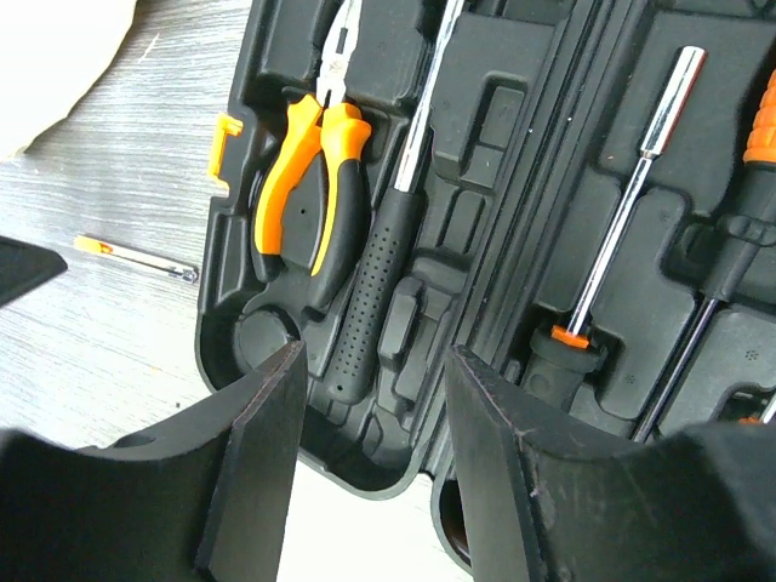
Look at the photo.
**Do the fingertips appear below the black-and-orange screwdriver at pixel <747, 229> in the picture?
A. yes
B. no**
A.

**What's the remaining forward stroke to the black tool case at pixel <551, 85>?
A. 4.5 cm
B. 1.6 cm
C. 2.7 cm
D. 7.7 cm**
D.

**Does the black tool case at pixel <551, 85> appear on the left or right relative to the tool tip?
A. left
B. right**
B.

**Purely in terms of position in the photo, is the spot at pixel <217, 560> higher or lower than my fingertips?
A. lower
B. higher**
A.

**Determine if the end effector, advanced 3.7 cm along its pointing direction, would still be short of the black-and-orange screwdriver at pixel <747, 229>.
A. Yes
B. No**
B.

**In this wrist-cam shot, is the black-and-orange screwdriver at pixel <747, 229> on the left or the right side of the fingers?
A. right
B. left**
A.

